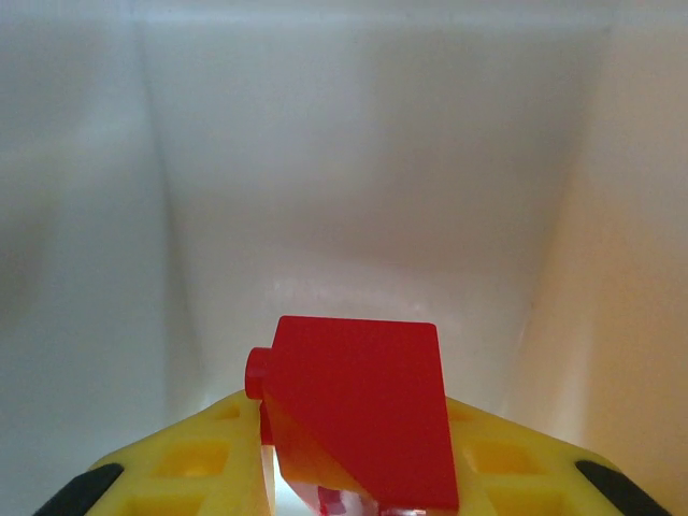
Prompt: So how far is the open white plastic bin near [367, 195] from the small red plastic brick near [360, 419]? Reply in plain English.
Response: Roughly 55 mm in a straight line.

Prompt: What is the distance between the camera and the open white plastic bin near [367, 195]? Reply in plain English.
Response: The depth is 103 mm.

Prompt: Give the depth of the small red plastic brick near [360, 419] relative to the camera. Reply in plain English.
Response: It's roughly 67 mm from the lens.

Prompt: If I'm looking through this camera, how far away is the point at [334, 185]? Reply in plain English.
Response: I'd say 103 mm.

